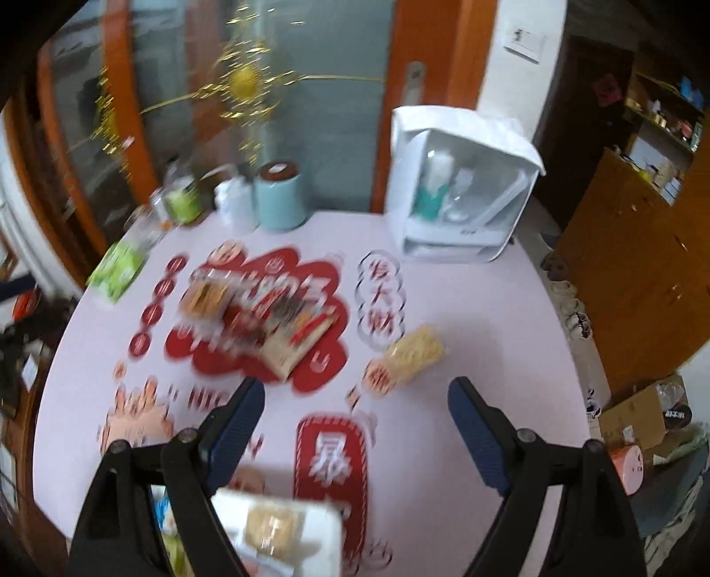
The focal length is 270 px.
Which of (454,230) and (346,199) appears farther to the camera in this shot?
(346,199)

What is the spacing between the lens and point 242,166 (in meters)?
0.568

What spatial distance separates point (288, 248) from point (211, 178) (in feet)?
1.080

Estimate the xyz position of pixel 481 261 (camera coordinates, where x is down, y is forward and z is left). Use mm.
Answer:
(-99, 558, -281)

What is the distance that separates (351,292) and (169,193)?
49.5cm

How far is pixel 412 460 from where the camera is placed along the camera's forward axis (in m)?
0.323

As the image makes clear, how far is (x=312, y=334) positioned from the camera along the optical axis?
414mm

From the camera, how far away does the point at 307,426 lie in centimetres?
34.3

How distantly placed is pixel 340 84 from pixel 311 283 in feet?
1.382

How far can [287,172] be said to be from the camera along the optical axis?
1.625 ft

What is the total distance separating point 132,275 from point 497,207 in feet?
2.585

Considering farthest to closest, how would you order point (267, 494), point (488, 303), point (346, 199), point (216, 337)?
point (346, 199) > point (488, 303) > point (216, 337) > point (267, 494)

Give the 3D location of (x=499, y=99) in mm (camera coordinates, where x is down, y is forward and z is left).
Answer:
(-429, 383, -299)

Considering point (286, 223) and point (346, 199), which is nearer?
point (286, 223)

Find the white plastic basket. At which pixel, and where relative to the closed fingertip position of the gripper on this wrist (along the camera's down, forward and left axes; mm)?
[321, 534], offset (254, 121, 45)

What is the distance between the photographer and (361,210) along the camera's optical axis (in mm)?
689

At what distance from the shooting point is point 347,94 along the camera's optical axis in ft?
1.435

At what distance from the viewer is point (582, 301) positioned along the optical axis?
58.96 inches
